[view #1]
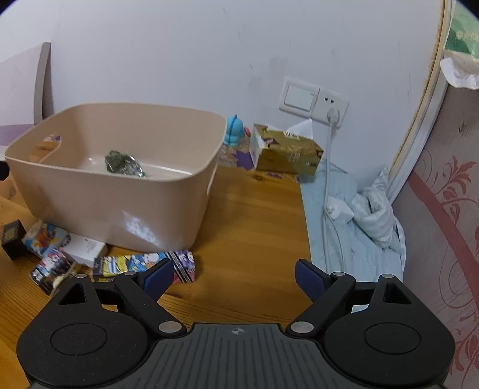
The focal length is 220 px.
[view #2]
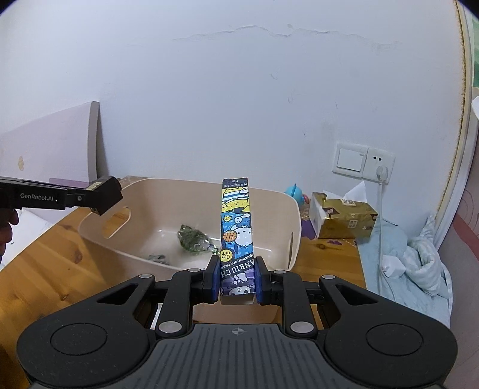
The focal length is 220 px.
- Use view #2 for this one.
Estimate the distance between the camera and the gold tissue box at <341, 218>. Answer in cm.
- 41.3 centimetres
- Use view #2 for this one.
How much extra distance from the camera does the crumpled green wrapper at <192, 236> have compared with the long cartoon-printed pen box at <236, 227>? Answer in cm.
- 24.8 centimetres
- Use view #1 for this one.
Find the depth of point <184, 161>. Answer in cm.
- 36.2 centimetres
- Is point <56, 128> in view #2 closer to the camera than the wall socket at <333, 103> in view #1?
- no
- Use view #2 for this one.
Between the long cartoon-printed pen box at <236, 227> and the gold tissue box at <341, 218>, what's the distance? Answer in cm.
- 33.6 centimetres
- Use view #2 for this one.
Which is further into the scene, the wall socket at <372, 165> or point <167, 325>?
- the wall socket at <372, 165>
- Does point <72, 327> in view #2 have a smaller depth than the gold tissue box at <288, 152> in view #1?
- yes
